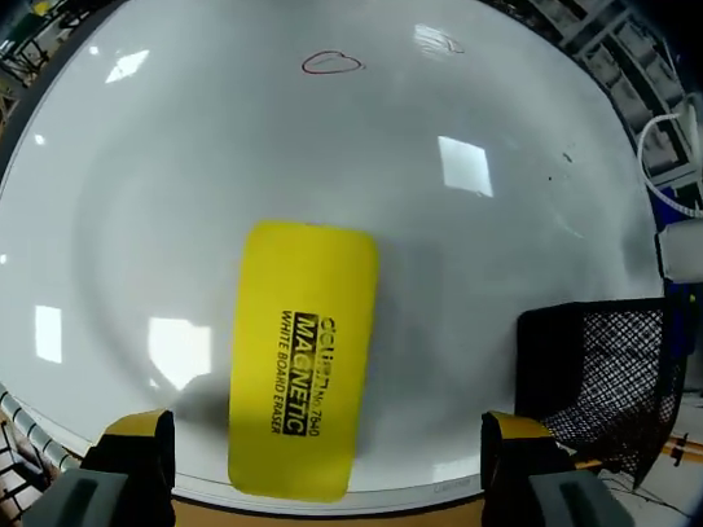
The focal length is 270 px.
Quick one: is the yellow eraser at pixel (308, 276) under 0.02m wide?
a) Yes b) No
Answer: b
